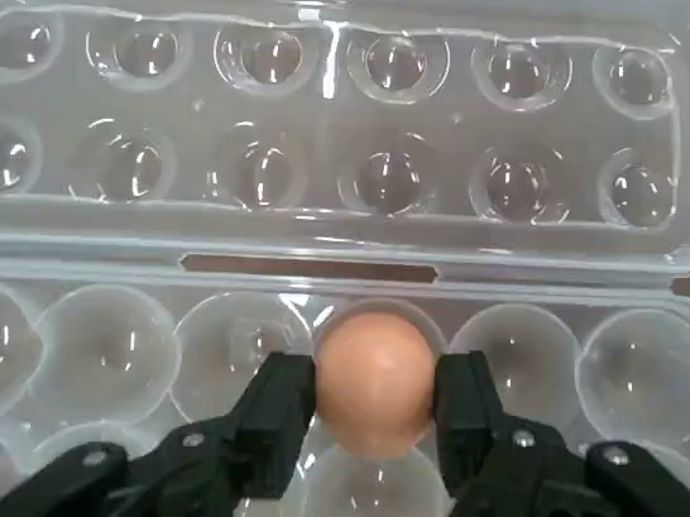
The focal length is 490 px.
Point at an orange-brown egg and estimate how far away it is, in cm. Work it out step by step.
Pixel: (374, 384)
Endpoints: (375, 312), (375, 458)
Size in the image = 458 - 312 = 146 px
True size ≈ 3.9 cm
Depth = focal length × true size / size in the image = 490 × 3.9 / 146 = 13.1 cm
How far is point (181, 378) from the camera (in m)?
0.171
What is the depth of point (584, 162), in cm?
18.3
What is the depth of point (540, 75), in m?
0.187
